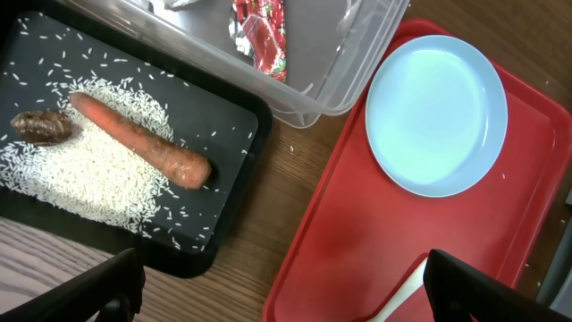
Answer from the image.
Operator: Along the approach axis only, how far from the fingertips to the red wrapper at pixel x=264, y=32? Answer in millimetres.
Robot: 252 millimetres in the pointing direction.
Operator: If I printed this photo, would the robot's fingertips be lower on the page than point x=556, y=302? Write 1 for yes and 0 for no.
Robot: 0.
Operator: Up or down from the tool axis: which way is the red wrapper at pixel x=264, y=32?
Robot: It's up in the gripper's frame.
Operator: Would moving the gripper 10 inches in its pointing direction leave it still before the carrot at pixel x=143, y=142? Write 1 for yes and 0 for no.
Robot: 0
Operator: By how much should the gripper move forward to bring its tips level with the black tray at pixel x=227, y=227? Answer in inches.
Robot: It's 6.6 inches.
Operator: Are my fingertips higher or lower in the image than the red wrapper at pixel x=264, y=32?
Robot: The fingertips are lower in the image.
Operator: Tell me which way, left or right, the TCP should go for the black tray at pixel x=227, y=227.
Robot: For the black tray at pixel x=227, y=227, it's left.
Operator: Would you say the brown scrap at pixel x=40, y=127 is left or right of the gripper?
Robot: Looks like left.
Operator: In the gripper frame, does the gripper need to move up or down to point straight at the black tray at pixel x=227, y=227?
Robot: Move the gripper down.
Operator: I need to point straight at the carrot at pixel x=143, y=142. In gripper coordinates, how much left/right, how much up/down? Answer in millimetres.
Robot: Shift 132 millimetres left and 29 millimetres down.
